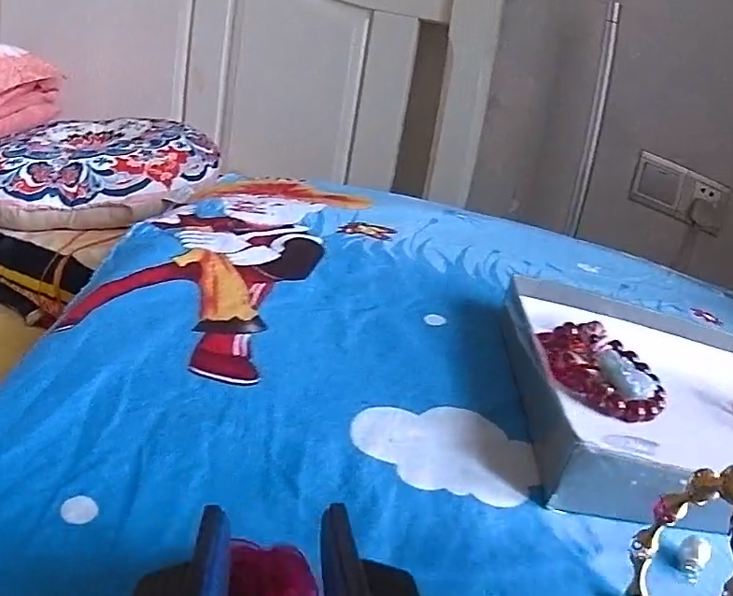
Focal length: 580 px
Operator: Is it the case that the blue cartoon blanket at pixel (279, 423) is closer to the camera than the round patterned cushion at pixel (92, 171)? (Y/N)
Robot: Y
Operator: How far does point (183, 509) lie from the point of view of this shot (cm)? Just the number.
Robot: 17.7
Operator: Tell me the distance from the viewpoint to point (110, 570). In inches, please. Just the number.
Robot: 5.8
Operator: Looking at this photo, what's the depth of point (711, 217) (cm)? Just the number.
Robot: 84.7
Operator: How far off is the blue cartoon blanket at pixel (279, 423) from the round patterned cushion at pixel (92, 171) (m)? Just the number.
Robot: 0.511
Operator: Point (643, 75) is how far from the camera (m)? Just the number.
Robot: 0.809
